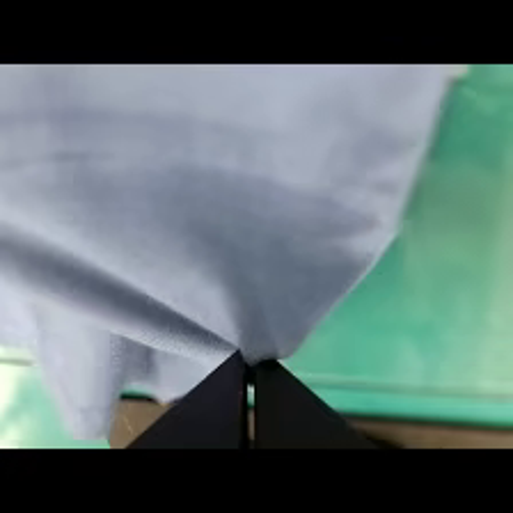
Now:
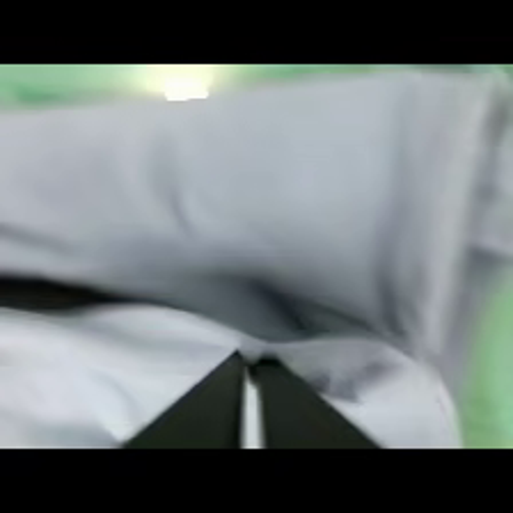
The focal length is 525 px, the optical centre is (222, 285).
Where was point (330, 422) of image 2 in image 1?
on the gripper
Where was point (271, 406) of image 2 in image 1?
on the gripper
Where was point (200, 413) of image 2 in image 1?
on the gripper
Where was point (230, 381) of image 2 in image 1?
on the gripper
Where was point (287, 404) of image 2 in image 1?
on the gripper
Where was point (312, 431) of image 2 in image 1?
on the gripper
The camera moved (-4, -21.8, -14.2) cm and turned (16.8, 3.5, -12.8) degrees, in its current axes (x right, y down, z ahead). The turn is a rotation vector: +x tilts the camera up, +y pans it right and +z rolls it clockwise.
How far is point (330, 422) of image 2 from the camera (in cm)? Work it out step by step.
Match in image 1: it moves with the camera, so can't triangulate
Depth by eye: about 11.3 cm
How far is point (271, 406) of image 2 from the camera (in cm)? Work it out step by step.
Match in image 1: it moves with the camera, so can't triangulate
Depth by eye: about 12.4 cm
